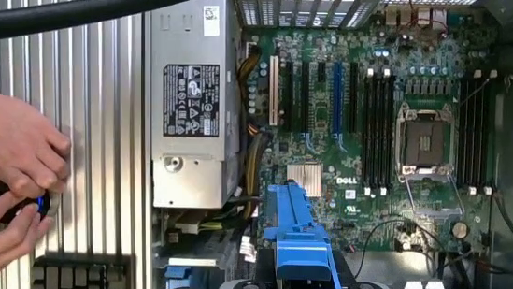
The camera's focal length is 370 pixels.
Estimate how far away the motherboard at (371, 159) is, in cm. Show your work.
True size ~ 29.7 cm
Opposite edges: (370, 22), (372, 249)
Size in pixels = sqrt((372 - 370)**2 + (249 - 22)**2) = 227 px
Depth = focal length * true size / size in pixels = 370 * 29.7 / 227 = 48.4 cm
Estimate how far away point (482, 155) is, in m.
0.476
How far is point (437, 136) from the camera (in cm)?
47.6
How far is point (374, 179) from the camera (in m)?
0.478
